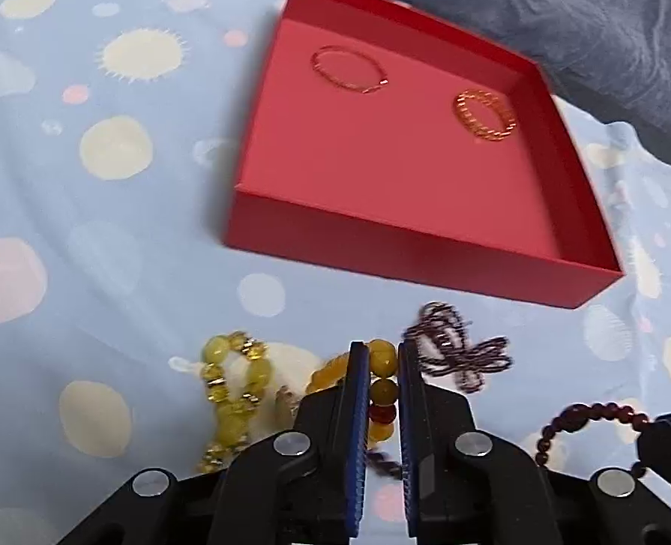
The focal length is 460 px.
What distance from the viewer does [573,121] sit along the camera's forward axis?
1.471 ft

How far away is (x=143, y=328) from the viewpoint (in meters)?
0.200

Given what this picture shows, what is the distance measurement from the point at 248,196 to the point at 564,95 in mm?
456

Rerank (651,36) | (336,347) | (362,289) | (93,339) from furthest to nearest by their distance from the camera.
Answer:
(651,36)
(362,289)
(336,347)
(93,339)

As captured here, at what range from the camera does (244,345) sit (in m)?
0.213

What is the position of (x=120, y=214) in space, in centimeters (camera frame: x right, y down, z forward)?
(-11.4, -2.8, 22.3)

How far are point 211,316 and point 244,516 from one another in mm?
158

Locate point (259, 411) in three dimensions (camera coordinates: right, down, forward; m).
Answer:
(-0.035, 0.062, 0.199)

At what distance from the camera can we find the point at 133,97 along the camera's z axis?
0.262m

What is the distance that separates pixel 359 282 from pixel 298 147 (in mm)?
98

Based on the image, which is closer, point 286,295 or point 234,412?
point 234,412

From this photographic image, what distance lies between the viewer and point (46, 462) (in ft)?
0.508

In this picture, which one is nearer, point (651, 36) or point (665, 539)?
point (665, 539)

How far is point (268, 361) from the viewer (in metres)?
0.212

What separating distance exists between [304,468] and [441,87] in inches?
14.72

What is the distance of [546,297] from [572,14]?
93.3cm

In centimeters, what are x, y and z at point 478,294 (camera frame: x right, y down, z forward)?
(8.7, 1.4, 27.2)

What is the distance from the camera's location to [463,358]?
246 millimetres

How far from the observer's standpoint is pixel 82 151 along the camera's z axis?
0.231m

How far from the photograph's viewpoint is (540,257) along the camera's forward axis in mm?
236

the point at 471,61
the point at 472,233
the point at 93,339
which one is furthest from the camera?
the point at 471,61

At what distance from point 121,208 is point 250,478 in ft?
0.635

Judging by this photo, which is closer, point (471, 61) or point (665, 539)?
point (665, 539)
